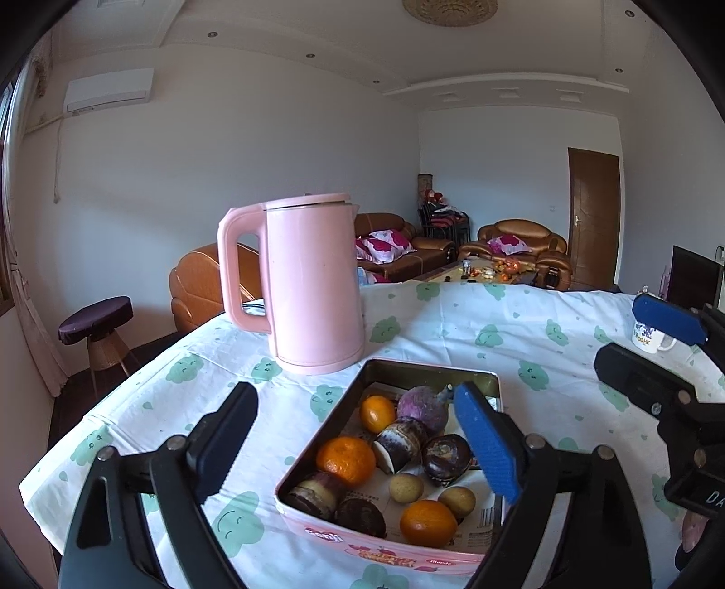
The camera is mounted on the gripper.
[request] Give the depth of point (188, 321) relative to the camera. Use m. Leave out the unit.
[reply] 1.69
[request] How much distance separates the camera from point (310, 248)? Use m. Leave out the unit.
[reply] 0.31
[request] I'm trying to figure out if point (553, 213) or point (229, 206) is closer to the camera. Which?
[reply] point (229, 206)
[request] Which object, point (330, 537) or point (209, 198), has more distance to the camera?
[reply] point (209, 198)
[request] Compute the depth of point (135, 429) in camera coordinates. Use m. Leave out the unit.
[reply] 0.21
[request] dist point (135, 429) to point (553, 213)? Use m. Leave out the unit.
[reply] 4.63
